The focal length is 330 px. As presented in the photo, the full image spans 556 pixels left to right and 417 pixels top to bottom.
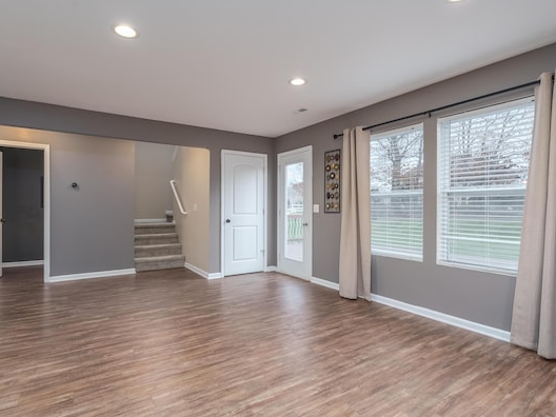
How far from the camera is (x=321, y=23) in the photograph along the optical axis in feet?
7.44

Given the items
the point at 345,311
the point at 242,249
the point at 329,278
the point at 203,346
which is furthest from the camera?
the point at 242,249

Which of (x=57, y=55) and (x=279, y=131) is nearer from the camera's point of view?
(x=57, y=55)

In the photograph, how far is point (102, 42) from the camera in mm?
2490

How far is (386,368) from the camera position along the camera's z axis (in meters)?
2.35

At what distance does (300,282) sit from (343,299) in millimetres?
1022

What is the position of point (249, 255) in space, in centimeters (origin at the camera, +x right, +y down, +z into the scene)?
(-50, 81, 561)

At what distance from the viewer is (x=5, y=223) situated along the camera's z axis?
6.24 meters

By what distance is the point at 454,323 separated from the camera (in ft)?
10.4

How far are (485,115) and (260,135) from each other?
11.3 feet

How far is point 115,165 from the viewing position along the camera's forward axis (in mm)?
5430

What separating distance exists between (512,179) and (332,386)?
7.57ft

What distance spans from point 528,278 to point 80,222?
5718 millimetres

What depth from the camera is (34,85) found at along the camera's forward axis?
333 centimetres

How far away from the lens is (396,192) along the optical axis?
384 cm

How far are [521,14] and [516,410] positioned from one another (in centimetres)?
247

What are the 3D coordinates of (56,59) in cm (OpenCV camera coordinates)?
(-189, -127, 276)

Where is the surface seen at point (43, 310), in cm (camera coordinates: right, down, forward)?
(-260, 113, 359)

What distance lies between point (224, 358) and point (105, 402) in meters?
0.84

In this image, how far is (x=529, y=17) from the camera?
2211 mm

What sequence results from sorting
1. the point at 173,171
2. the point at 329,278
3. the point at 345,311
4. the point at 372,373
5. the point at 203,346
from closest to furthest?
the point at 372,373
the point at 203,346
the point at 345,311
the point at 329,278
the point at 173,171

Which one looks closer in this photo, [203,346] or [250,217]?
[203,346]
